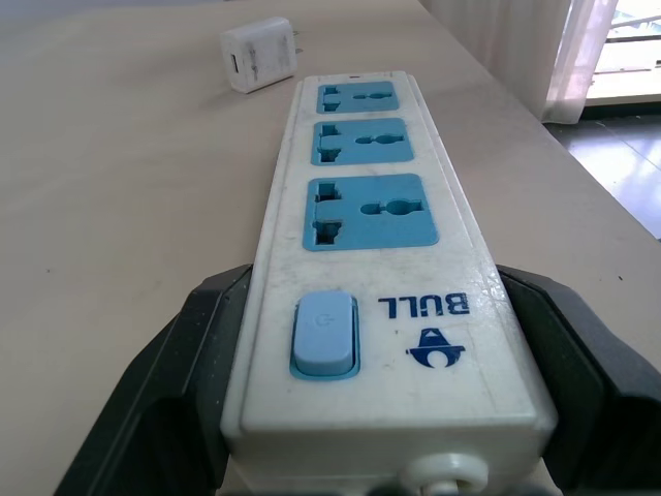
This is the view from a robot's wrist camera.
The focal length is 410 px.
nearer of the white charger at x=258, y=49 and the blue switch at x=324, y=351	The blue switch
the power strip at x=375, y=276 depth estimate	86 millimetres
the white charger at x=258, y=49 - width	45 millimetres
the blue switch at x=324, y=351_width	11 millimetres
